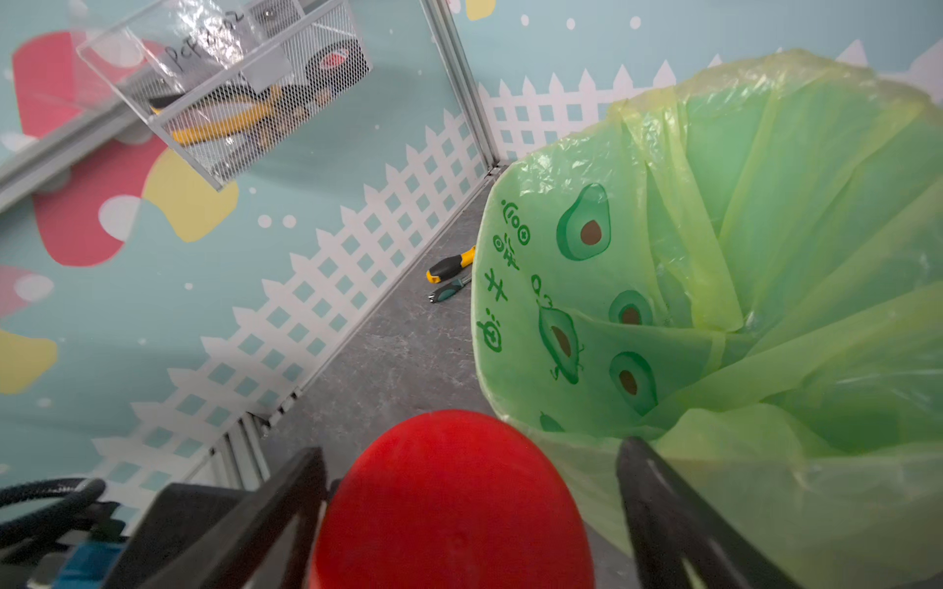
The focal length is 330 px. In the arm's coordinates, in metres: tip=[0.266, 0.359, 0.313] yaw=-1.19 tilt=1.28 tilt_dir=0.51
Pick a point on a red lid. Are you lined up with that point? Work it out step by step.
Red lid: pixel (449, 511)
Where the gripper would land if it went straight down: (466, 473)
Offset right in the image ≈ -0.001 m
Offset up in the image ≈ -0.010 m
Image right, in the arm's axes = (cos(yaw), sin(yaw)) = (cos(-1.19), sin(-1.19)) = (0.372, -0.928)
Image up, in the arm's axes = (-sin(yaw), cos(yaw)) = (0.928, 0.372)
Move = offset right × image right + offset up × image up = -0.001 × (0.372, -0.928) + (-0.010) × (0.928, 0.372) = (-0.010, -0.003) m
Goal = tip + move = (0.266, 0.359) + (-0.010, -0.003) = (0.256, 0.356) m
Length of the move = √((-0.010)² + (-0.003)²) = 0.010 m
Lined up (within 0.02 m)? 0.010 < 0.02, so yes
